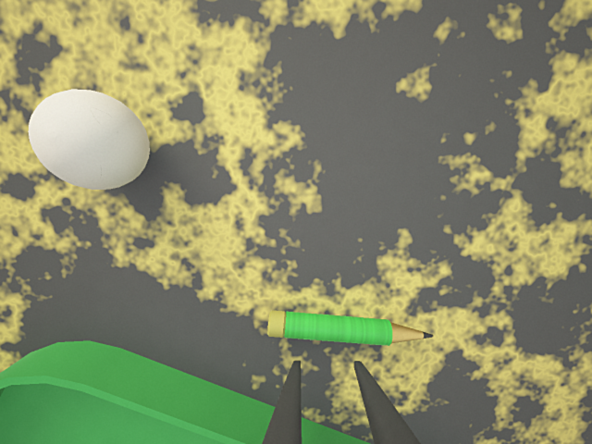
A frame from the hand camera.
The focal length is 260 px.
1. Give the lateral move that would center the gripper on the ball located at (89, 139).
Taken left-right from the claw, the ball located at (89, 139) is located 9.0 centimeters to the left.
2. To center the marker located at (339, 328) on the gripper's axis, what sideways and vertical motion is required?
In the plane normal to the approach direction, the tool must move to align with the marker located at (339, 328) by 0.6 centimeters to the right and 2.2 centimeters up.
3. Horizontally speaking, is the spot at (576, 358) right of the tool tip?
Yep.
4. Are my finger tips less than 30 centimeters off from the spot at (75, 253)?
Yep.
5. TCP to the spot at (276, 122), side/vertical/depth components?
For the tool tip to get to the spot at (276, 122), move it 2.6 centimeters to the left, 12.4 centimeters up and 1.1 centimeters forward.
